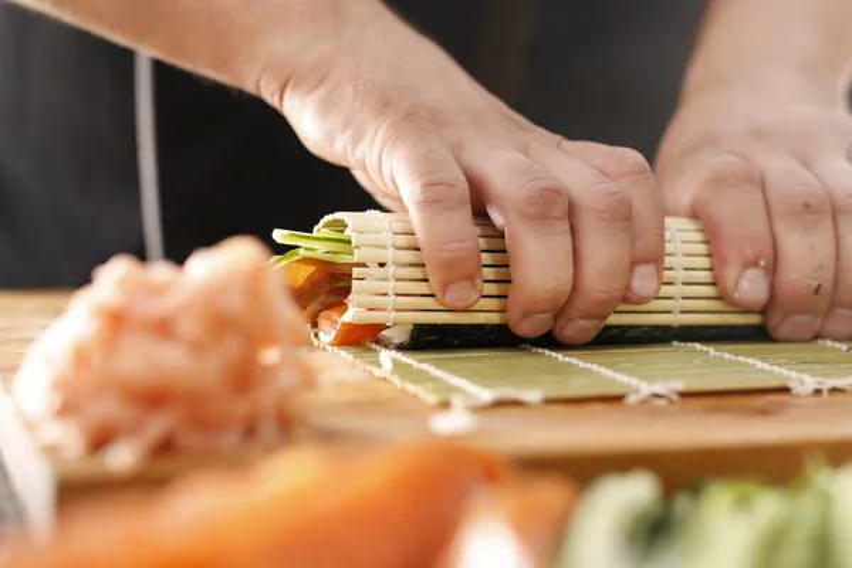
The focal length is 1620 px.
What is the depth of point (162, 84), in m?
0.702
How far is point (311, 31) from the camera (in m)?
0.542
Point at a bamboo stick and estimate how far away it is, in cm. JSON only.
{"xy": [611, 321], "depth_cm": 52.3}
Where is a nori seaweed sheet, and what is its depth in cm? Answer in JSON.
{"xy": [604, 338], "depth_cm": 53.0}
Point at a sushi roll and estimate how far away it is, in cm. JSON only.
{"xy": [408, 310], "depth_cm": 50.0}
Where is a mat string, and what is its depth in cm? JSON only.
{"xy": [457, 402], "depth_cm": 42.3}
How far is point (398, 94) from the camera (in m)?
0.517
